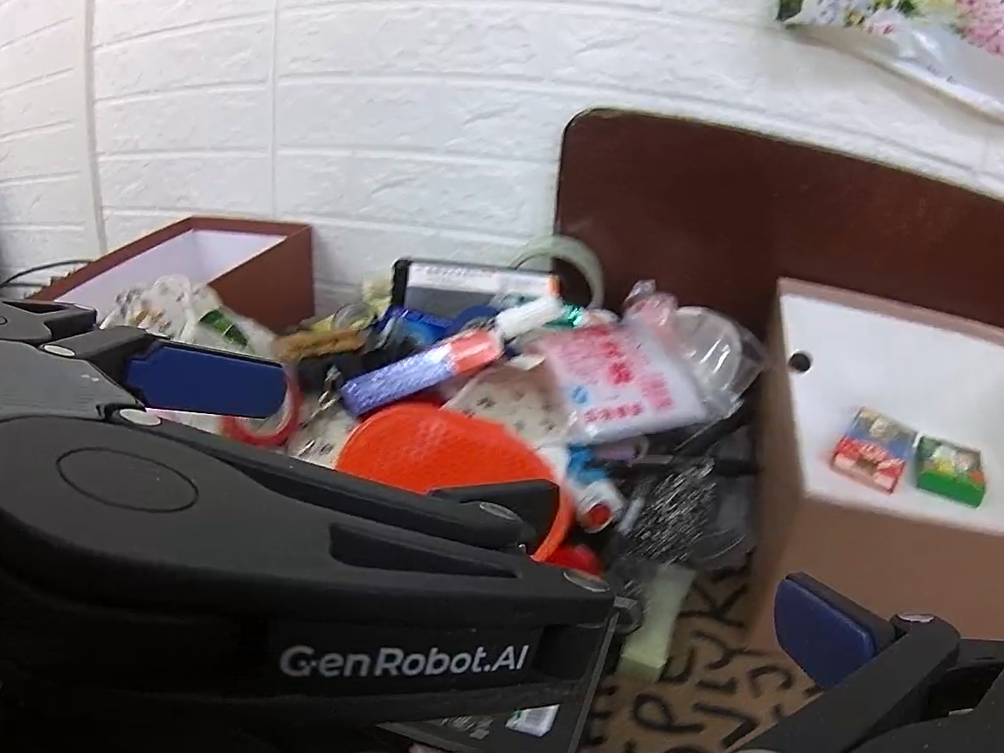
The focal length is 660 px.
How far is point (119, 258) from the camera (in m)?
0.558
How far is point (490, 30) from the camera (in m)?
0.511
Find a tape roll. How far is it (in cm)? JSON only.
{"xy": [560, 251], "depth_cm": 54.6}
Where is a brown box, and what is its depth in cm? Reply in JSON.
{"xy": [1002, 574], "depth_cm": 28.0}
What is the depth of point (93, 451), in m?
0.063
